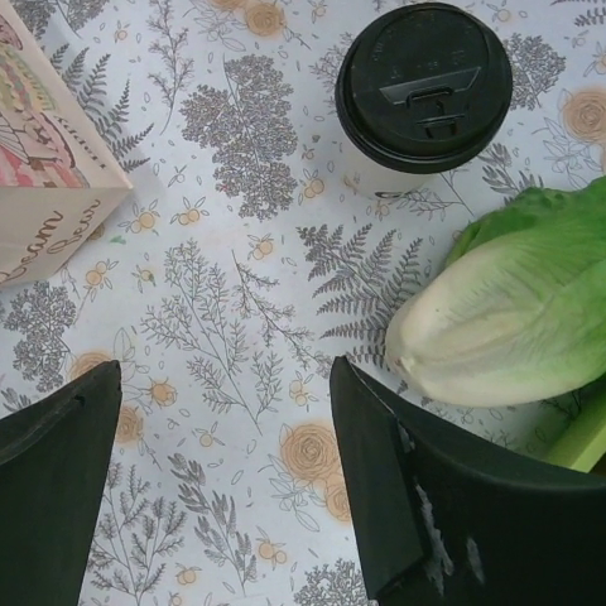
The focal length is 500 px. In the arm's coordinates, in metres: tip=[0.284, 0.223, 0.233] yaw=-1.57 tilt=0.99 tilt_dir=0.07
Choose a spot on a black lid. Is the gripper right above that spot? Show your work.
Black lid: at (424, 85)
Spot straight below the gripper: (262, 368)
Offset right in the image: about 0.090 m
Offset up in the image: about 0.144 m
Image right, in the arm's axes = (cos(yaw), sin(yaw)) = (cos(-1.57), sin(-1.57)) = (0.001, -1.000)
Image up, in the arm's axes = (-sin(yaw), cos(yaw)) = (1.000, 0.001)
Move = offset right * image right + offset up * image up = 0.090 * (0.001, -1.000) + 0.144 * (1.000, 0.001) = (0.144, -0.090) m
Goal = tip + move = (0.284, 0.223) + (0.144, -0.090) = (0.428, 0.133) m
Length of the move = sqrt(0.144^2 + (-0.090)^2) = 0.170 m
Lined up (within 0.02 m)? 0.170 >= 0.02, so no
